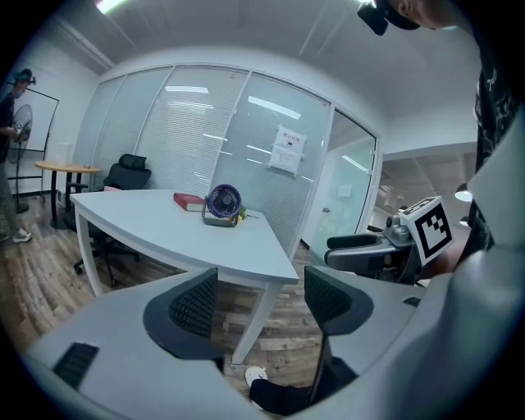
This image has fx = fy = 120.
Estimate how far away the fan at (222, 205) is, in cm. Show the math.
Real size: about 16.7 cm
Opposite edges: (204, 203), (240, 207)
Size in pixels = sqrt((240 - 204)^2 + (207 - 203)^2) = 36 px
Depth = focal length * real size / size in pixels = 120 * 16.7 / 36 = 55.7 cm
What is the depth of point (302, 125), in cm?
126.2
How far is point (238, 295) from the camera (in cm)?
103.2
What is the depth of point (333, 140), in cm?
194.7
